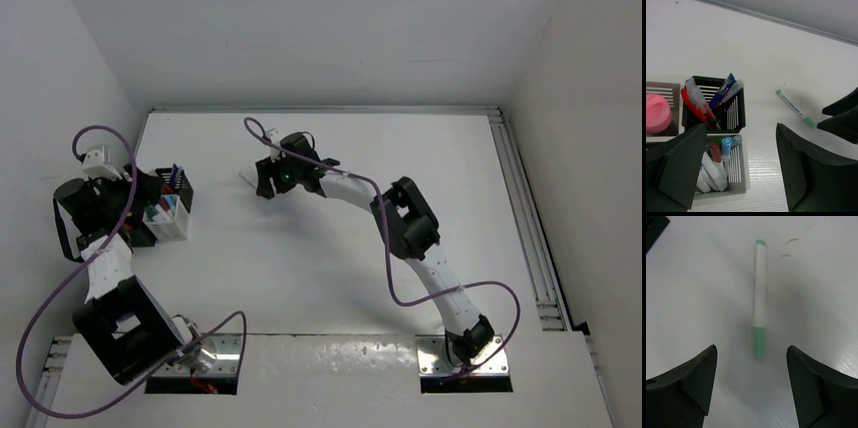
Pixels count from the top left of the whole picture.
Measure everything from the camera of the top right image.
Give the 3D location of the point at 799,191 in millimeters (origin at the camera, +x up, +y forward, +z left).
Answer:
(-43, 86, -23)

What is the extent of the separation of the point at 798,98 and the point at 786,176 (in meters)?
0.347

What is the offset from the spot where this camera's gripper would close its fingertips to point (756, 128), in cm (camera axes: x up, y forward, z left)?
(-2.9, 21.8, -1.9)

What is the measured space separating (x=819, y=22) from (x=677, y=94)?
569 mm

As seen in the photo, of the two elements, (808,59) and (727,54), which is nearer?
(727,54)

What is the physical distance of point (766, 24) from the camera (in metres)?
0.509

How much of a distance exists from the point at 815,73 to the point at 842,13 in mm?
268

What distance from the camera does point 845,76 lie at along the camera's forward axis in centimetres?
54.4

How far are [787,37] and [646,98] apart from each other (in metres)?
0.444

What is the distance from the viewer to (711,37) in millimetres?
420

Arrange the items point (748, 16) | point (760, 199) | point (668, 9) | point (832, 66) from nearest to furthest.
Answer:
point (760, 199) < point (668, 9) < point (748, 16) < point (832, 66)

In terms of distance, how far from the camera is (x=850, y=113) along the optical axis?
322mm

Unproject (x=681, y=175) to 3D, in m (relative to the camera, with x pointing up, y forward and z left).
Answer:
(-0.040, 0.096, 0.040)

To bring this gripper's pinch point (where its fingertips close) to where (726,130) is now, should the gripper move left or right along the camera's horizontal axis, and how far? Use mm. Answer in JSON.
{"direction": "left", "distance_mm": 23}

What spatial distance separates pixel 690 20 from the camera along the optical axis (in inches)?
16.42

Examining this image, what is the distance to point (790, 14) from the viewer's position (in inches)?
22.80

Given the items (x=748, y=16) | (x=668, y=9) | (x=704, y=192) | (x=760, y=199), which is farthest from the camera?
(x=748, y=16)

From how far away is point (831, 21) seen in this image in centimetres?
61.4

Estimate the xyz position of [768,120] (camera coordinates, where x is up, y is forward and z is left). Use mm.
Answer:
(-32, 386, -38)

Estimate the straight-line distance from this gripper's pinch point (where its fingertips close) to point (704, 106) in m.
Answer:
0.111

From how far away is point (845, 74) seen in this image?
0.549 m

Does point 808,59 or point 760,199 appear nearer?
point 760,199

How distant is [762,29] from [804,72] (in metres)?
0.172

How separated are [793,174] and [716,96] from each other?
0.193 m

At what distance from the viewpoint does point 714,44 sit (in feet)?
1.361

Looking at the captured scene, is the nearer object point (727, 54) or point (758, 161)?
point (758, 161)

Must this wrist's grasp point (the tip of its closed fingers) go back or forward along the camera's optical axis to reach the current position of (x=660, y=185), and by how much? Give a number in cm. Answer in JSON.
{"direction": "back", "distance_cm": 7.6}
